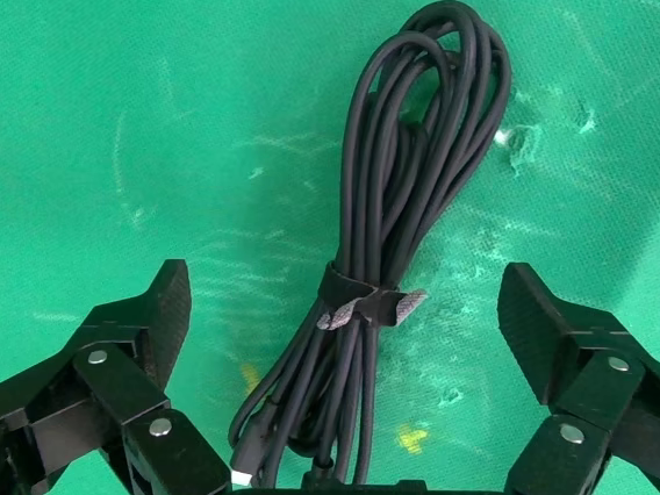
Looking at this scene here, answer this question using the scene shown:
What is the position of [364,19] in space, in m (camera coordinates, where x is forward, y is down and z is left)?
(0.194, -0.088, -0.013)

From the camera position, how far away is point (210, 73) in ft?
0.67

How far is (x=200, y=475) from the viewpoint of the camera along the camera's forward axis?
7.7 centimetres

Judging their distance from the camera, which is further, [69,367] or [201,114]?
[201,114]

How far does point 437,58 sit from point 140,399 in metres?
0.15

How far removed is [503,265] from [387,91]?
3.42 inches

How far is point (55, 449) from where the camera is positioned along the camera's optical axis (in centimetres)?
10.0

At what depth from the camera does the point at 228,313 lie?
0.23 metres

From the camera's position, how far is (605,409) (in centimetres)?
9.3

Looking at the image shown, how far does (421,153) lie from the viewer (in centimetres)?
18.5

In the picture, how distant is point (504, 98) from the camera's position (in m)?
0.18

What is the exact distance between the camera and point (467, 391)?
0.23 metres

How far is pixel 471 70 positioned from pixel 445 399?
0.457ft

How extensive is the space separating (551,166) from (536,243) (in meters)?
0.03

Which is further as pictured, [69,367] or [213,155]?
[213,155]

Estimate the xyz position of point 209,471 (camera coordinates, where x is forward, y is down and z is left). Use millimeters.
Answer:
(78, 35, 19)

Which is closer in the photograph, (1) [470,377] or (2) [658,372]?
(2) [658,372]

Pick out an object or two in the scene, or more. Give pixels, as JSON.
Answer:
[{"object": "thin black data cable", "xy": [393, 195]}]
